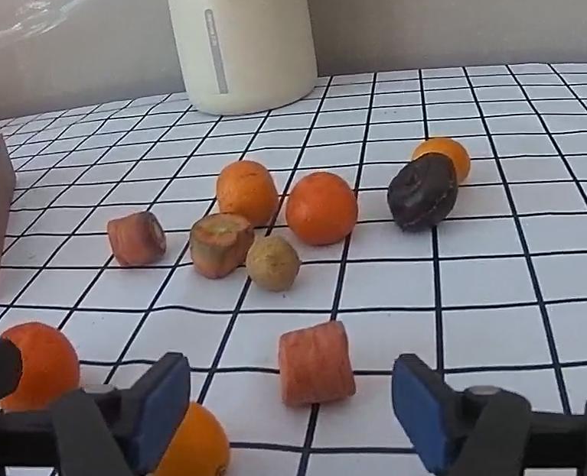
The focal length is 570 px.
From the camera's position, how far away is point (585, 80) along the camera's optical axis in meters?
0.49

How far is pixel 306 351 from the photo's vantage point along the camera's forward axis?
7.98 inches

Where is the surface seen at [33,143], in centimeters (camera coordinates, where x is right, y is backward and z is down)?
(-28.2, -57.0, -10.2)

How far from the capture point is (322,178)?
11.93 inches

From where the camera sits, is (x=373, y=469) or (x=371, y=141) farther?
(x=371, y=141)

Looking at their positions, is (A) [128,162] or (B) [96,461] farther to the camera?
(A) [128,162]

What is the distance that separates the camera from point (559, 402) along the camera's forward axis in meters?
0.19

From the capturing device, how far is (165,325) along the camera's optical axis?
26.8 centimetres

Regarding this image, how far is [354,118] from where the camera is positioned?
0.47 metres

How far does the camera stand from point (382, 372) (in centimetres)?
22.0

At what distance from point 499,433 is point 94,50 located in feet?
2.31

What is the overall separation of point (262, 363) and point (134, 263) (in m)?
0.11

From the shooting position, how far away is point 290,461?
18.8 cm

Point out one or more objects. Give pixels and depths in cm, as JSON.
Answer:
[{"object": "carrot-coloured chunk", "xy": [316, 362], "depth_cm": 20.0}, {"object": "small orange", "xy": [192, 446], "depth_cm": 17.2}, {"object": "dark round fruit", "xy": [423, 192], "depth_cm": 28.9}, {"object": "small yellow-green fruit", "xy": [274, 261], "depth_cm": 26.5}]

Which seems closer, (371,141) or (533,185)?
(533,185)

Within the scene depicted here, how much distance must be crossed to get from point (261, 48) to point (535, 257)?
324mm

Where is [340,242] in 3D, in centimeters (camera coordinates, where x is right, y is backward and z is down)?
(2.5, -30.8, 0.2)

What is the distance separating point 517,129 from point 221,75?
0.858ft
